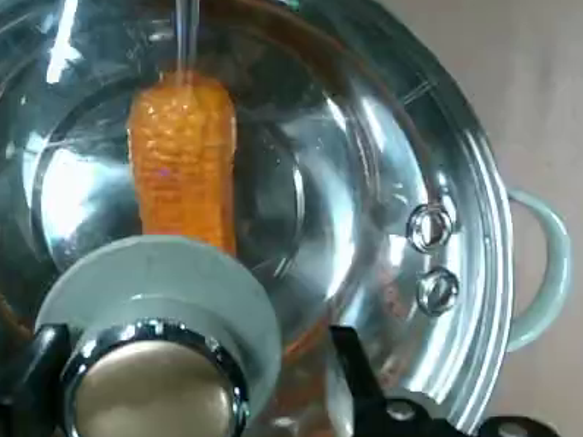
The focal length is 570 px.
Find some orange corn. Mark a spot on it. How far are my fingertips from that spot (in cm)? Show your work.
Where the fingertips would meet: pixel (200, 345), depth ≈ 15.6 cm
Orange corn: pixel (180, 122), depth ≈ 22.3 cm
Forward = object depth - fingertip depth = 22.3 - 15.6 = 6.7 cm
Right of the fingertips ≈ -1.1 cm
Down from the fingertips ≈ -6.6 cm
Distance = √(forward² + right² + down²) = √(6.7² + (-1.1)² + (-6.6)²) = 9.5 cm
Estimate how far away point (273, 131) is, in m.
0.262
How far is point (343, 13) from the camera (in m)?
0.187
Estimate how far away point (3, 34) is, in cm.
19.6
